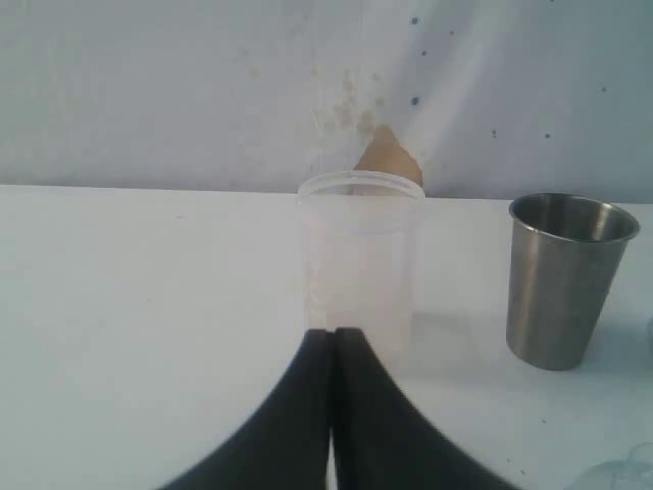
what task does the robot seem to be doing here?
Probably something with the cups, like picking one up or stacking them, but one frame doesn't confirm it.
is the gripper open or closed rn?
It looks closed, with the two dark fingers together.
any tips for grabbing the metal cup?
Grip it gently but firmly around the sides and keep it upright, since the smooth tapered wall could slip.
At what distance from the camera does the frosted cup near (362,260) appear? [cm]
The image puts the frosted cup near (362,260) at a depth of 36.1 centimeters.
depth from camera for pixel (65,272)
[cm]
Pixel (65,272) lies at roughly 53.3 centimeters from the camera.
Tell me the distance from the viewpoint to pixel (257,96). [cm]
Pixel (257,96) sits 68.9 centimeters from the camera.
